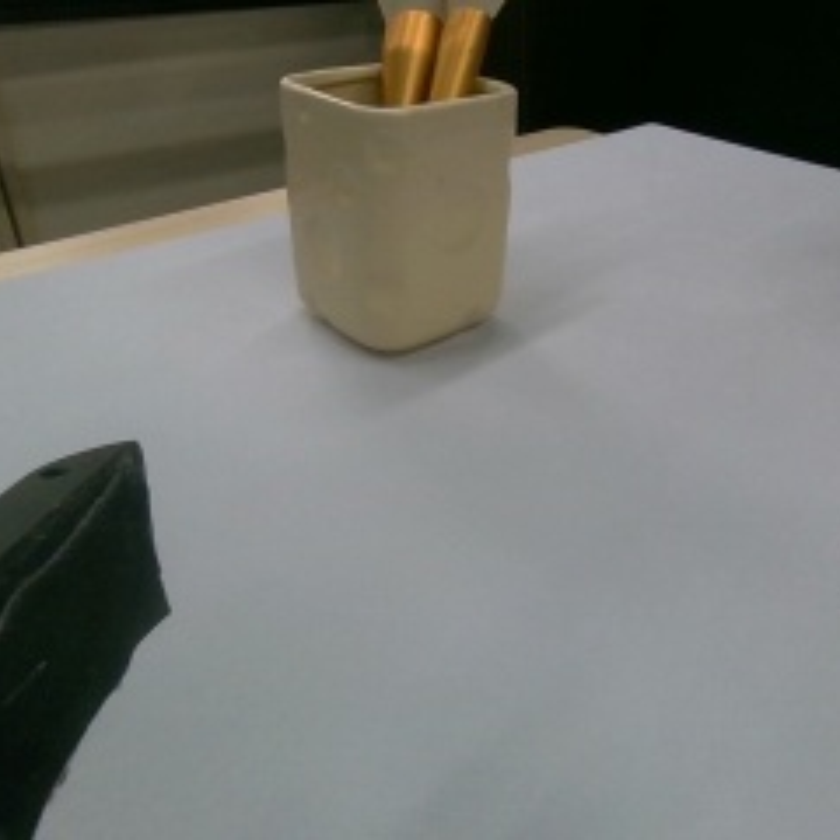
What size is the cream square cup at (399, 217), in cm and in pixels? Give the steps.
Real span ≈ 10.1 cm
Endpoints: (399, 110), (399, 351)
Apparent span = 351 − 110 = 241 px
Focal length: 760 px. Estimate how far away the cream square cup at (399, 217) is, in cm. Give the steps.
Depth = focal length × real span / apparent span = 760 × 10.1 / 241 = 31.9 cm
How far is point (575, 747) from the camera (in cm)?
19.0
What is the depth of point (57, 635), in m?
0.072
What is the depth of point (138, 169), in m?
1.484
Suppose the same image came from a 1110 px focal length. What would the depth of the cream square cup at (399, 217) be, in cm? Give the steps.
Depth = focal length × real span / apparent span = 1110 × 10.1 / 241 = 46.5 cm
